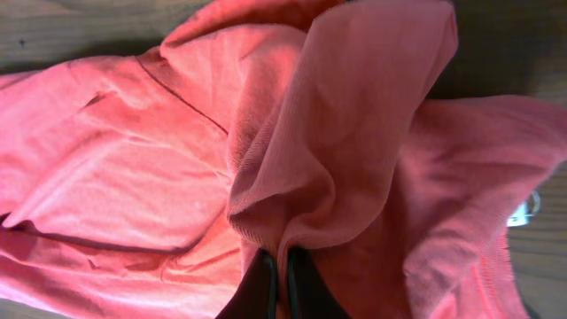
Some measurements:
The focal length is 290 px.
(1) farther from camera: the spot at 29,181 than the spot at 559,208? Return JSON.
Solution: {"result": true}
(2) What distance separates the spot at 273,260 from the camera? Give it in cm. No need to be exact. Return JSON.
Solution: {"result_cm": 8}
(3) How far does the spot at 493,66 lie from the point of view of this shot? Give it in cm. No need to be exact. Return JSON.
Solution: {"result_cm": 15}
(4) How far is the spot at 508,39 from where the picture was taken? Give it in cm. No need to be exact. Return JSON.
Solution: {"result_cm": 15}
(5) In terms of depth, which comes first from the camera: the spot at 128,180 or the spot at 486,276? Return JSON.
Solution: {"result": "spot at 486,276"}
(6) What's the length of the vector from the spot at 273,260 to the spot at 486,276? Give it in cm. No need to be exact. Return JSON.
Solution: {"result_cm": 18}
